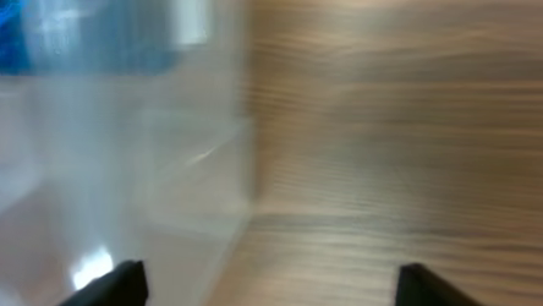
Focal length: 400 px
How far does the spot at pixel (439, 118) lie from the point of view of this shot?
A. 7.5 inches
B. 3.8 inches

A

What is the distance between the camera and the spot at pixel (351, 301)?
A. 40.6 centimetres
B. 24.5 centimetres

B

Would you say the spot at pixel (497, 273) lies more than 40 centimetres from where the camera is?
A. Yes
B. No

B

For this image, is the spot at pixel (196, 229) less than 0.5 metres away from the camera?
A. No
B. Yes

B

